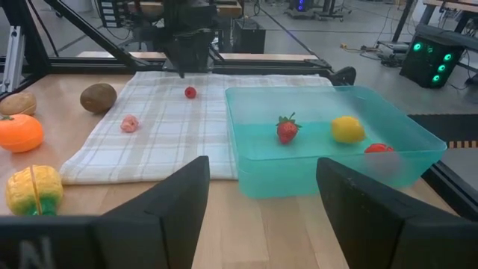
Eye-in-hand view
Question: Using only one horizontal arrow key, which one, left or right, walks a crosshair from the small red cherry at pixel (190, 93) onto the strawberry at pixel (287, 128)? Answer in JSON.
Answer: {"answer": "right"}

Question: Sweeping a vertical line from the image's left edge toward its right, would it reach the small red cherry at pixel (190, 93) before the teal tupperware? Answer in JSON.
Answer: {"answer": "yes"}

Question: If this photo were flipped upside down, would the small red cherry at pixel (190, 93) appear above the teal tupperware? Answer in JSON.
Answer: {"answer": "no"}

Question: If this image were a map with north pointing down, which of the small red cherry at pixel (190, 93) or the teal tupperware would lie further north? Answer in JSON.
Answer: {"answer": "the teal tupperware"}

